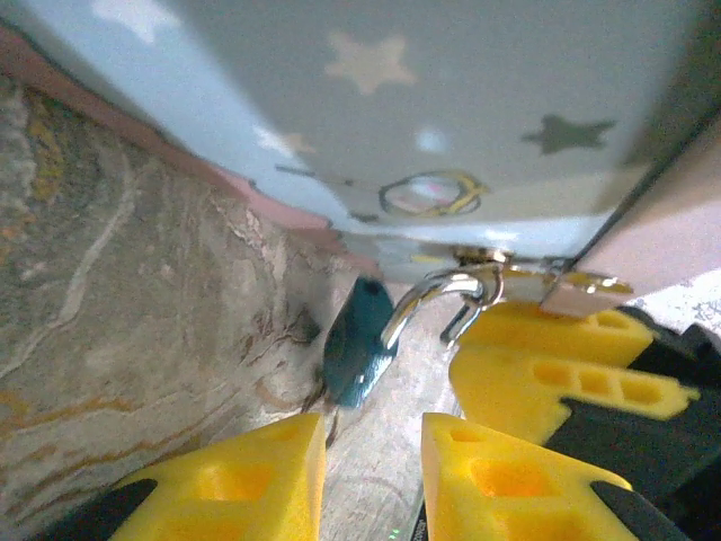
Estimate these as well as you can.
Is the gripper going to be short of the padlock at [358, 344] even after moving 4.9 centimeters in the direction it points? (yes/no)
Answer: no
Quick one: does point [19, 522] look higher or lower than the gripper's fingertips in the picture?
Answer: lower
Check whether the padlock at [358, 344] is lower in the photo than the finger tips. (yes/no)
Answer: no
